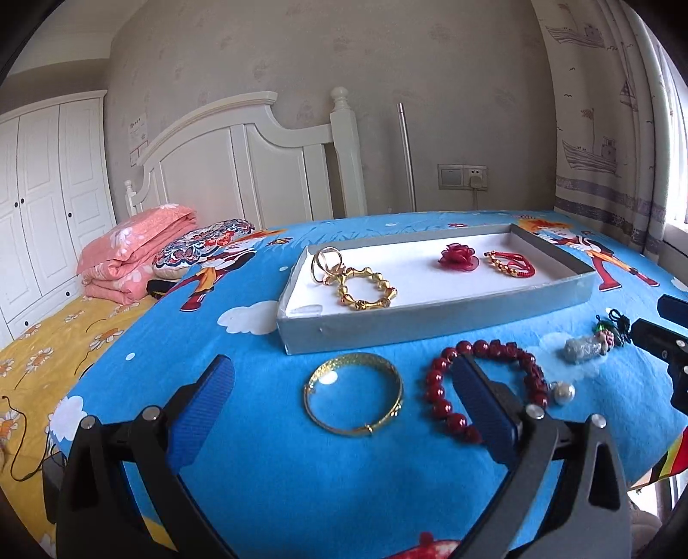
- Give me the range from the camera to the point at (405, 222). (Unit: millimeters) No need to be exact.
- 500mm.
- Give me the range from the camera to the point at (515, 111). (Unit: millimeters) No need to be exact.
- 619mm.
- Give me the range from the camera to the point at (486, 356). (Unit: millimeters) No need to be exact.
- 155mm.
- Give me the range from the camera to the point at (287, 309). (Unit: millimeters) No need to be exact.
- 209mm.
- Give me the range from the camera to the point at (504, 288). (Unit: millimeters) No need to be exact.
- 228mm.
